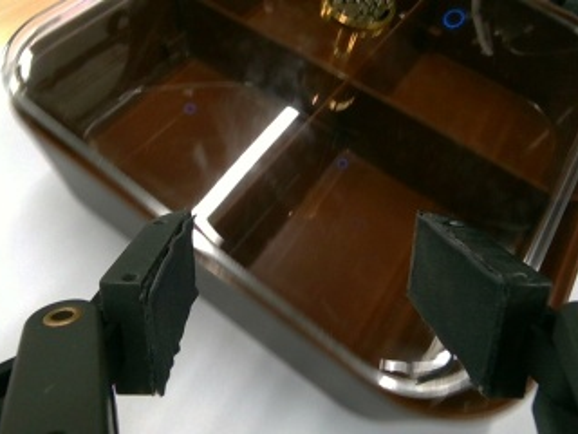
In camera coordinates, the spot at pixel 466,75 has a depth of 291 mm.
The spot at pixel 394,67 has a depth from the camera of 271 mm.
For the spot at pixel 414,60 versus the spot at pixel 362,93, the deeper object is the spot at pixel 414,60.
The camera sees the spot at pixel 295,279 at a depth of 205 mm.
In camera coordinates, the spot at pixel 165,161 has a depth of 227 mm.
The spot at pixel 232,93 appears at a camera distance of 257 mm.
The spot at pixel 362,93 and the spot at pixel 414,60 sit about 103 mm from each other.
